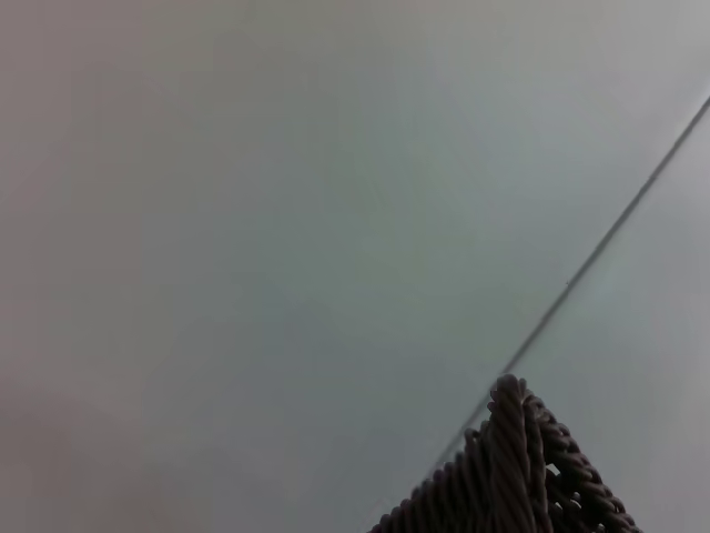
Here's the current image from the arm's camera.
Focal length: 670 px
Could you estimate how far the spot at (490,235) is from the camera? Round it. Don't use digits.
forty-one centimetres
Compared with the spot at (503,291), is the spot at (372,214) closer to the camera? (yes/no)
yes
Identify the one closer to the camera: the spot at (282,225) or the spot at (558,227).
the spot at (282,225)
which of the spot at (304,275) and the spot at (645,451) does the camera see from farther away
the spot at (645,451)
